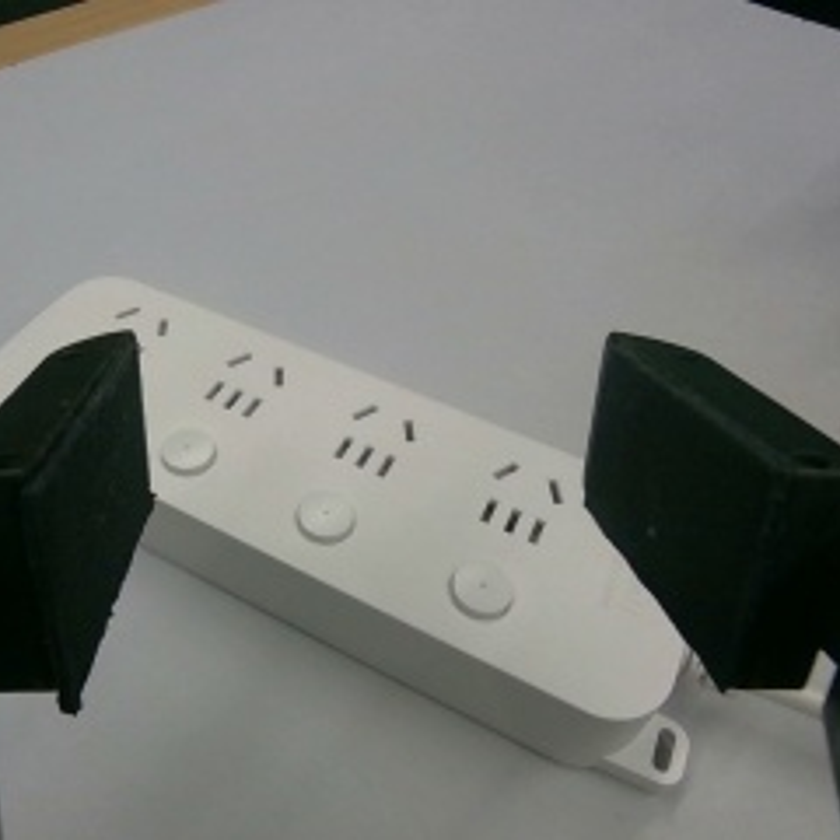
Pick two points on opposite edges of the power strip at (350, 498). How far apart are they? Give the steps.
True size ≈ 20.5 cm
Endpoints: (23, 329), (679, 668)
Apparent size = √((679 - 23)² + (668 - 329)²) = 738 px
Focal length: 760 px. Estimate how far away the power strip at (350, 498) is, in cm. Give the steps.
Depth = focal length × true size / apparent size = 760 × 20.5 / 738 = 21.1 cm
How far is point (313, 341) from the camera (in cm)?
28.0
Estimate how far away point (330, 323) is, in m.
0.286
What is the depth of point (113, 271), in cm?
30.6
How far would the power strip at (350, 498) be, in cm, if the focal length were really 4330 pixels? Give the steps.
Depth = focal length × true size / apparent size = 4330 × 20.5 / 738 = 120.3 cm
